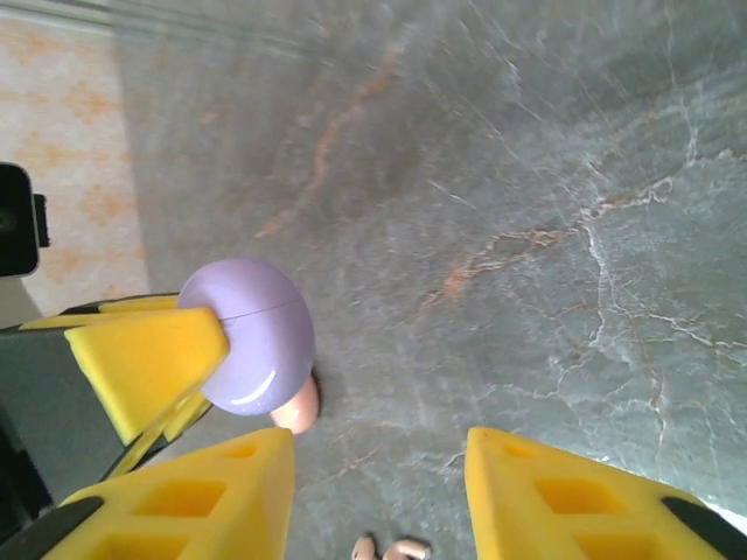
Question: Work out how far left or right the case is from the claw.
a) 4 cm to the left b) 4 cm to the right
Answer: a) 4 cm to the left

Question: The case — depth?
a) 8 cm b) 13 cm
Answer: b) 13 cm

